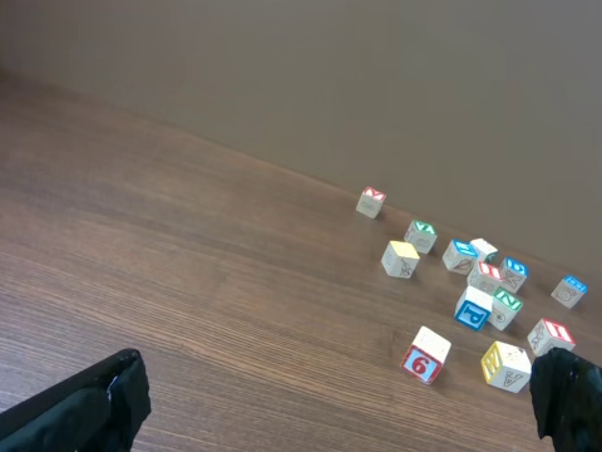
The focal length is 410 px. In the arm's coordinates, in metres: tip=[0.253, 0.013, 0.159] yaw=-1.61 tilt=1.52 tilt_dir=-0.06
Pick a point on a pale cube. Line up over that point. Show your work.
Pale cube: pixel (506, 365)
Going straight down, the gripper lands: below the image
Gap right in the image ≈ 0.200 m
Gap up in the image ≈ 0.185 m
Image right, in the arm's axes = (cos(yaw), sin(yaw)) = (cos(-1.61), sin(-1.61)) = (-0.039, -0.999)
Image up, in the arm's axes = (-sin(yaw), cos(yaw)) = (0.999, -0.039)
Move = gap right * image right + gap up * image up = 0.200 * (-0.039, -0.999) + 0.185 * (0.999, -0.039) = (0.177, -0.207) m
Target = tip + move = (0.253, 0.013) + (0.177, -0.207) = (0.430, -0.194) m
Length of the move = sqrt(0.177^2 + (-0.207)^2) = 0.272 m
Lined up to begin with (within 0.02 m)? 0.272 >= 0.02, so no
